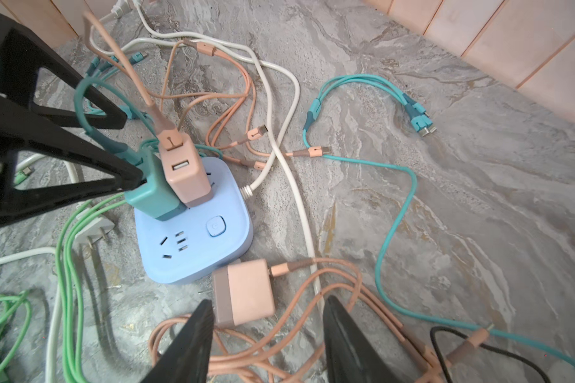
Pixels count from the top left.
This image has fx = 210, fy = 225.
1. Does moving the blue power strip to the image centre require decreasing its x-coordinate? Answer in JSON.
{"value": "no"}
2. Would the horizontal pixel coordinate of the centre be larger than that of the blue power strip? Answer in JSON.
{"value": "yes"}
